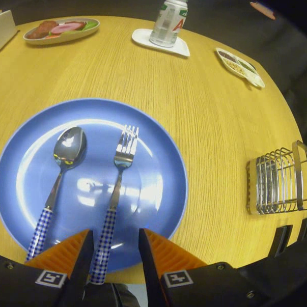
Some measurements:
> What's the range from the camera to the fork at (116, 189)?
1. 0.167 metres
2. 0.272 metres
1
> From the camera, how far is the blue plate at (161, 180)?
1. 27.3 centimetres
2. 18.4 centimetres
2
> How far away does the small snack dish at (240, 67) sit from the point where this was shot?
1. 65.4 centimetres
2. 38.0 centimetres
2
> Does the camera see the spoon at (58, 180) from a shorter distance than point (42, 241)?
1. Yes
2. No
2
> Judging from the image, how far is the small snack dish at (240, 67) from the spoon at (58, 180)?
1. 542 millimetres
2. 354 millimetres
1
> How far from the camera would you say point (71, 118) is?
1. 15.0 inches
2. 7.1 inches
2
